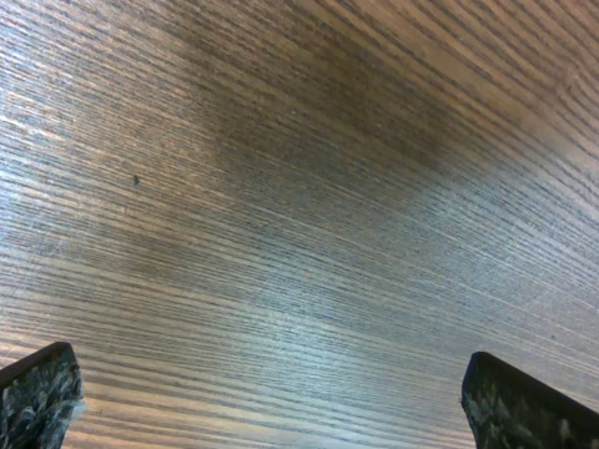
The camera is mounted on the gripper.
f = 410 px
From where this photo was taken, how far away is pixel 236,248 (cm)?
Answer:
approx. 12 cm
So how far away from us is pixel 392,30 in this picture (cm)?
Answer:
approx. 10 cm
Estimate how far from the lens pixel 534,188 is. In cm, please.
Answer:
approx. 14 cm
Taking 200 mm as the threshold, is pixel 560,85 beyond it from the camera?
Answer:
no
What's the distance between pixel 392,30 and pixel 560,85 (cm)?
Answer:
approx. 6 cm
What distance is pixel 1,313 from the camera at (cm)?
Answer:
approx. 11 cm
